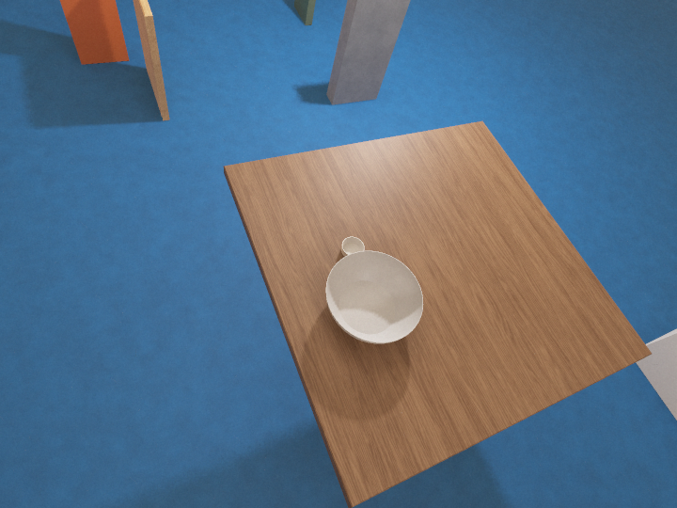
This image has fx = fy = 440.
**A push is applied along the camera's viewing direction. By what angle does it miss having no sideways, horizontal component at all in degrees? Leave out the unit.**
33

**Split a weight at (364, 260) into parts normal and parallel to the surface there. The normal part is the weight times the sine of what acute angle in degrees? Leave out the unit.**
27

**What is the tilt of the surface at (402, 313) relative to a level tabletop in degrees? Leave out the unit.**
49

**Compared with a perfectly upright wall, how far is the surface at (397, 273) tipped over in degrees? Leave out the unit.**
29

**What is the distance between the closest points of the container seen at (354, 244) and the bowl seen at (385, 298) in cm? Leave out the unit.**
2.8

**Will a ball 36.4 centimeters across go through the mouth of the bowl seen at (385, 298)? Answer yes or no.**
no

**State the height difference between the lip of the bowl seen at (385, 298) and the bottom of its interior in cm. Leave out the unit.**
6.6

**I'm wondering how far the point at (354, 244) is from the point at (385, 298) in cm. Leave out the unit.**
15.4

